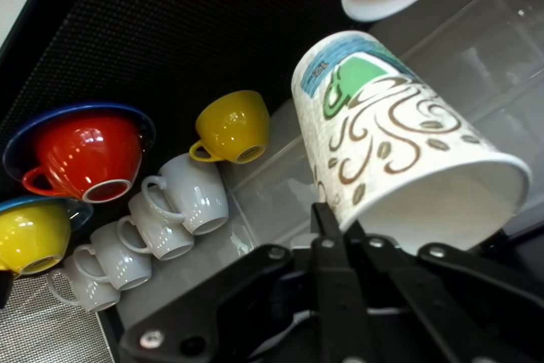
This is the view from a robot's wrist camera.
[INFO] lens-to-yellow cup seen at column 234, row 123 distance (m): 0.428
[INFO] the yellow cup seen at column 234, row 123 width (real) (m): 0.089
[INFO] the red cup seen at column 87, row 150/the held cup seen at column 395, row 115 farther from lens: red cup
